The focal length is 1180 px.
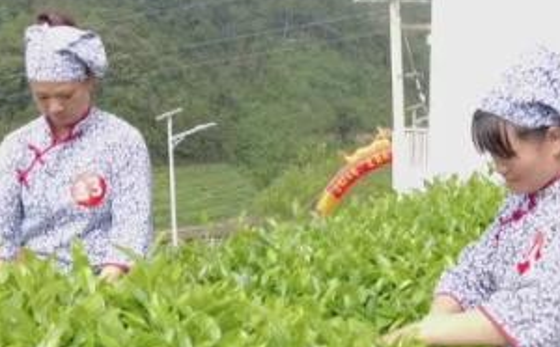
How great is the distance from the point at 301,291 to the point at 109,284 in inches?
34.7

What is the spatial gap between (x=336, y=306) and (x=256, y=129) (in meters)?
60.7

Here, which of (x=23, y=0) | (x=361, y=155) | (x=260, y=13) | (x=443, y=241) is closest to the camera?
(x=443, y=241)

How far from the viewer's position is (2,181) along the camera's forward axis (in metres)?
3.92

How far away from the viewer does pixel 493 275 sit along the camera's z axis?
2867mm

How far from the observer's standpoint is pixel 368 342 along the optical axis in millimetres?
2479

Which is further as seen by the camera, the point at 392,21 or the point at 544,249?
the point at 392,21

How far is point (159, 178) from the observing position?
55110 mm

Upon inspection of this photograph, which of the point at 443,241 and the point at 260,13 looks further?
the point at 260,13

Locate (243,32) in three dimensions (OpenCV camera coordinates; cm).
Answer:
(-202, -784, 6636)

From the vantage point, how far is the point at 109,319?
2.38 metres

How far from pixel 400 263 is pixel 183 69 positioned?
5656 centimetres

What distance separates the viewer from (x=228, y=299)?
278 centimetres

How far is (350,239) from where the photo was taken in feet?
14.3

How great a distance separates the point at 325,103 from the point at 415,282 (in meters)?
62.9

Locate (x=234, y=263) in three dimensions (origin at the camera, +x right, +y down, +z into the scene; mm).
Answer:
(-154, 306, 3985)

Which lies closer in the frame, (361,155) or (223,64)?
(361,155)

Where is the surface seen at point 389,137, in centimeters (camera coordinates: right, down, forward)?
(255, -85, 2766)

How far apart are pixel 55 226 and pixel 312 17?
2772 inches

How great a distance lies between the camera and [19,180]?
12.8 feet

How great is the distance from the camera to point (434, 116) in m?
20.6

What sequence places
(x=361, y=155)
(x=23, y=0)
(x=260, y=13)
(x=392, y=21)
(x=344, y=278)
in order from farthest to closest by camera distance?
(x=260, y=13) → (x=23, y=0) → (x=361, y=155) → (x=392, y=21) → (x=344, y=278)

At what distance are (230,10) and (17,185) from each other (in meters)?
64.0
